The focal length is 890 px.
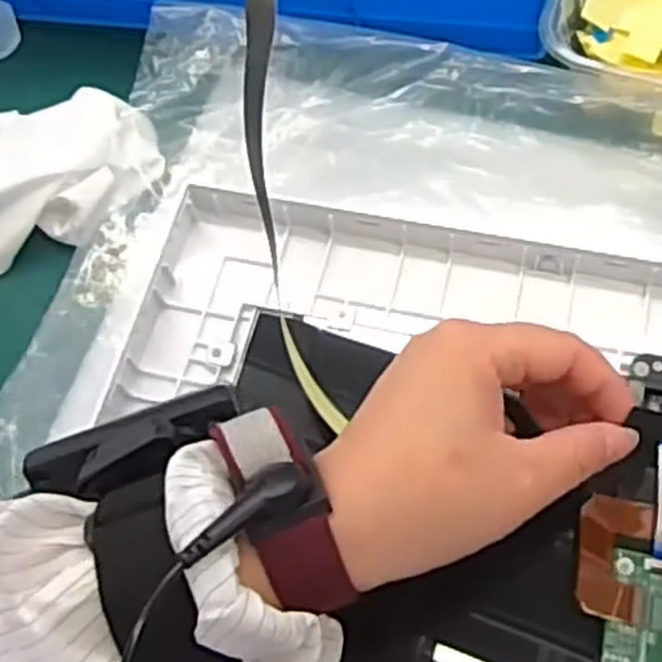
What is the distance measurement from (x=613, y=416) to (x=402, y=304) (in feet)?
0.352

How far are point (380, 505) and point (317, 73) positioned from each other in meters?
0.233

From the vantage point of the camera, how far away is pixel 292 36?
0.389 m

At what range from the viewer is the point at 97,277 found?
0.376 meters

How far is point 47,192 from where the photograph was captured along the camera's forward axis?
39.0 cm

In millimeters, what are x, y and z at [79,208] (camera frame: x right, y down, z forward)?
(-107, -52, 384)

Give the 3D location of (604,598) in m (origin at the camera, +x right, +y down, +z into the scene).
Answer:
(0.089, 0.088, 0.290)

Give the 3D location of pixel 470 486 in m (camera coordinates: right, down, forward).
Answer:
(0.037, 0.042, 0.237)

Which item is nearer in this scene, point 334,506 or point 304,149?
point 334,506

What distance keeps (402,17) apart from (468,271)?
127mm

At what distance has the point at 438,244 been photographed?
35.7 centimetres

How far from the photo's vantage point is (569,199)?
14.77 inches

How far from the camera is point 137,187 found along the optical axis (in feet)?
1.289

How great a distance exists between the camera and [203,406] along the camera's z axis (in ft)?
0.947

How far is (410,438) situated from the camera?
24.3 centimetres

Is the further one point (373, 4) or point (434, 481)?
point (373, 4)

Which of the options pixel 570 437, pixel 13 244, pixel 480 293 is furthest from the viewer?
pixel 13 244

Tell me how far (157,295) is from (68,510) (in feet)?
0.408

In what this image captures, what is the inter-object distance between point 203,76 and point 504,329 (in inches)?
7.98

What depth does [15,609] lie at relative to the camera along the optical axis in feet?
0.762

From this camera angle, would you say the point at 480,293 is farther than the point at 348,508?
Yes

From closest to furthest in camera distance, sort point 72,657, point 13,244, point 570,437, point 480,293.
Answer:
1. point 72,657
2. point 570,437
3. point 480,293
4. point 13,244

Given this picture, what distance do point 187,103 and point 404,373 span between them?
0.643 ft
